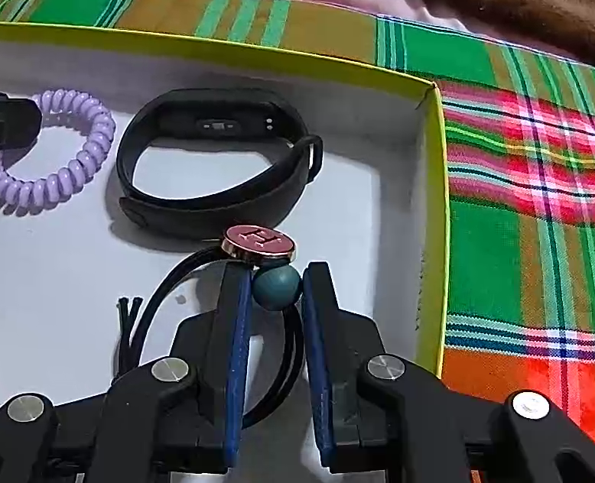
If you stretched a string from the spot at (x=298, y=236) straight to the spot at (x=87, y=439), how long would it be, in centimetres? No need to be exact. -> Somewhere around 9 centimetres.
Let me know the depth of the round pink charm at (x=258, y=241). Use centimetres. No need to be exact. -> Somewhere near 12 centimetres.
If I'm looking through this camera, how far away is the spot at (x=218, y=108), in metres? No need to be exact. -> 0.15 metres from the camera.
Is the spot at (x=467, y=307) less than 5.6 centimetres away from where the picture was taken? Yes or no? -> no
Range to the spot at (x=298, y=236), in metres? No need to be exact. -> It's 0.15 metres away.
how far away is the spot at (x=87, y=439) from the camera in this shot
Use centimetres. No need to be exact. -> The camera is 7 centimetres from the spot at (x=87, y=439).
